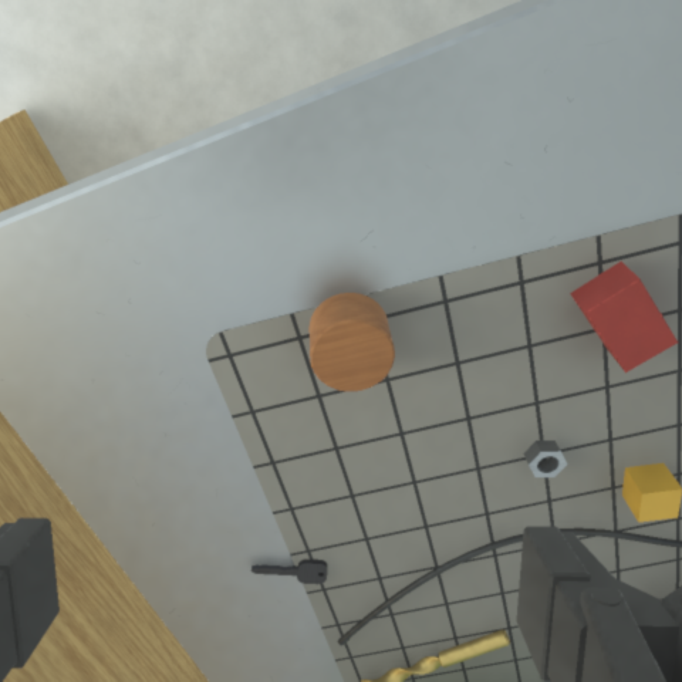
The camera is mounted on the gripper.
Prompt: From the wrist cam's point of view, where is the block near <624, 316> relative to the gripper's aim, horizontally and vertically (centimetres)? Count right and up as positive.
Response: (+14.9, +2.2)

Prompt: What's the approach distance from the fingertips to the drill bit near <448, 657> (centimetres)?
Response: 27.7

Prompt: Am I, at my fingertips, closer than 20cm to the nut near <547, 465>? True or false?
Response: false

